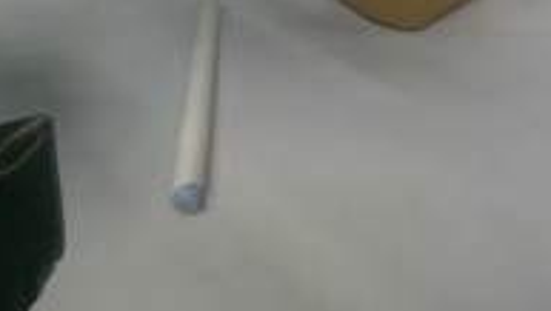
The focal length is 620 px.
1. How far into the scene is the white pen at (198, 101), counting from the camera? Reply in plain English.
The camera is 27.8 centimetres from the white pen at (198, 101).
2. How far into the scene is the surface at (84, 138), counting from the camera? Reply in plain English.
The camera is 29.2 centimetres from the surface at (84, 138).
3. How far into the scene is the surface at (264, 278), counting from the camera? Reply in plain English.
The camera is 22.1 centimetres from the surface at (264, 278).
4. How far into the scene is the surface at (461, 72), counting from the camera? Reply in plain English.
The camera is 27.0 centimetres from the surface at (461, 72).
